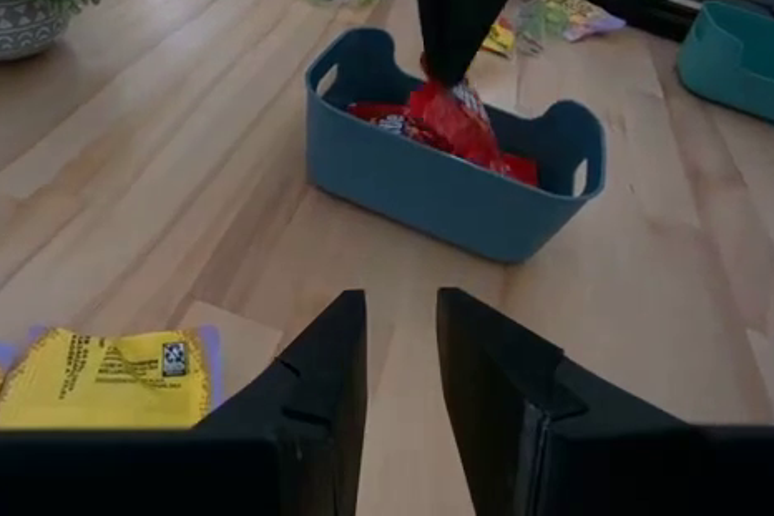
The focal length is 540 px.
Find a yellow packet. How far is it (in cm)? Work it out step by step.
Position in the image: (135, 380)
Opposite edges: (9, 377), (220, 377)
Span in pixels = 220 - 9 = 211 px
Real span ≈ 7.3 cm
Depth = focal length * real span / span in pixels = 540 * 7.3 / 211 = 18.7 cm
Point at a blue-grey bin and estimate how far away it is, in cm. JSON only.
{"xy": [497, 216], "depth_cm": 26.1}
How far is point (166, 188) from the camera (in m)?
0.275
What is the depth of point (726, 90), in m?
0.487
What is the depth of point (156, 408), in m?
0.187
